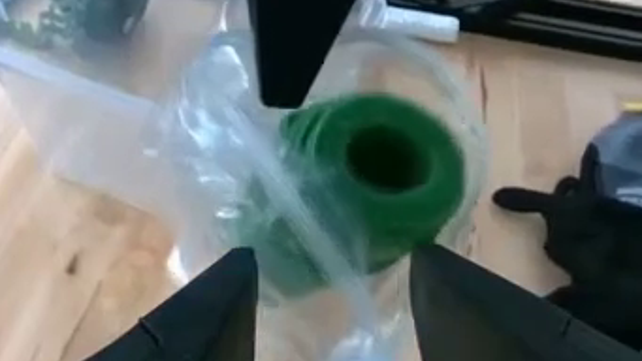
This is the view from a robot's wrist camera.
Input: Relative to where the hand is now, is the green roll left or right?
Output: Right.
